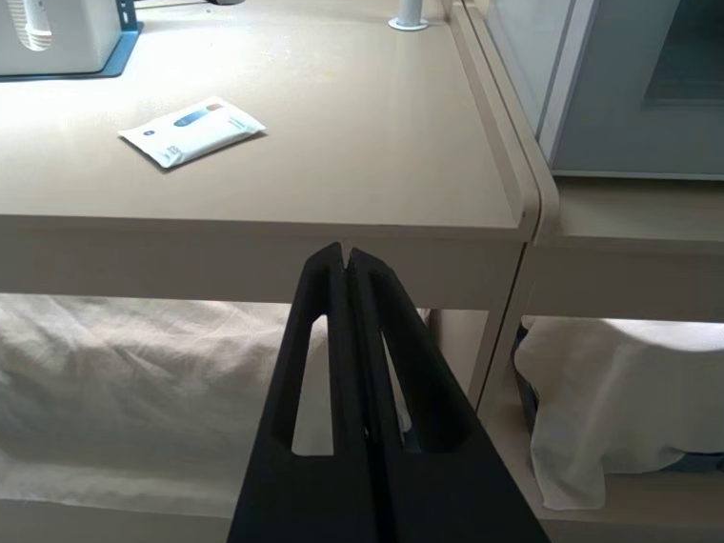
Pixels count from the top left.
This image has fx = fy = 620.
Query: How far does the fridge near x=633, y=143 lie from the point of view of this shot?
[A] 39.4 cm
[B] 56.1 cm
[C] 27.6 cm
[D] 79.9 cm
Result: B
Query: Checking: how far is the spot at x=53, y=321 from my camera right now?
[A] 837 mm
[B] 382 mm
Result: A
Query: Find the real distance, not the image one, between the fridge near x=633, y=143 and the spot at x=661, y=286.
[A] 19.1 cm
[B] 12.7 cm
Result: B
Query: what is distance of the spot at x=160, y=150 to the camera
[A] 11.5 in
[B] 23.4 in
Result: B
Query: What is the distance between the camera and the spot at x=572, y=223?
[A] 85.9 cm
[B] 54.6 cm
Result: B
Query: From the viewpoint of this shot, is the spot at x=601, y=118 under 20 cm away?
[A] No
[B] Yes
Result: A
